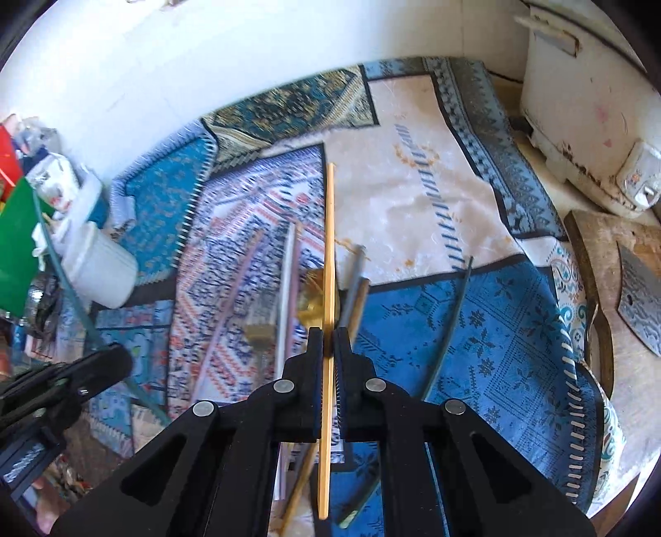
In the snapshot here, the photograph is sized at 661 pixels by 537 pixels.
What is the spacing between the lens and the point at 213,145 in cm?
35.2

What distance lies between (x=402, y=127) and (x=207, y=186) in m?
0.27

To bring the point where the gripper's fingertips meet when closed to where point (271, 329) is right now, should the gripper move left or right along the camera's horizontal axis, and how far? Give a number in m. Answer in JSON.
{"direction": "left", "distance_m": 0.043}

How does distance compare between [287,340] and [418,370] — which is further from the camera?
[287,340]

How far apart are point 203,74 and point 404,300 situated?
387 millimetres

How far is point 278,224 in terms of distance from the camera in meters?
0.25

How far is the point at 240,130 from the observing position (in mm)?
335

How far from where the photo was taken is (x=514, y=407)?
0.421 ft

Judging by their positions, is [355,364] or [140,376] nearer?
[355,364]

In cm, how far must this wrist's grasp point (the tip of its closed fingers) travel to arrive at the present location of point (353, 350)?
5.9

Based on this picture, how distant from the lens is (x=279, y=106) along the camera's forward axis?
0.996 ft

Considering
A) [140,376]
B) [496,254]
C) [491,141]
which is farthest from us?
[491,141]

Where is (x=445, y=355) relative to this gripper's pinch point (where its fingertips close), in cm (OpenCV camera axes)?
(8.7, 2.3, 3.2)

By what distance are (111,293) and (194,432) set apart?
30.3cm

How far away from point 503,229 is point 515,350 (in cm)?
10.2

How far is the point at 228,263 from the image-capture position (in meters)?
0.24

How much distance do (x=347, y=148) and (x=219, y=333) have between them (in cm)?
24.4

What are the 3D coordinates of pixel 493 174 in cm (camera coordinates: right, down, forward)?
(18.5, -10.7, 21.7)

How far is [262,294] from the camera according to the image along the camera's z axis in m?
0.22

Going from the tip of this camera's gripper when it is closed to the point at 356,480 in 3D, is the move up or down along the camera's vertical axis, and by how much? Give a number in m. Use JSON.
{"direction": "down", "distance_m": 0.111}

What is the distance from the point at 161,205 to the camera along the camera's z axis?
0.33 meters

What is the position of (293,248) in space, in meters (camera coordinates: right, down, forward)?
(-0.026, -0.021, 0.222)

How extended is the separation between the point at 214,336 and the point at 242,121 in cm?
30.7

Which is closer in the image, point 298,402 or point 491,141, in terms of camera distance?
point 298,402

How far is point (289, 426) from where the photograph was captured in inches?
2.56

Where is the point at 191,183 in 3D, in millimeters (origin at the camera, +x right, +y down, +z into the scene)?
(-197, -134, 329)

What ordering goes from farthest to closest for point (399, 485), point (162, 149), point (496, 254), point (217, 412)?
point (162, 149) → point (496, 254) → point (217, 412) → point (399, 485)
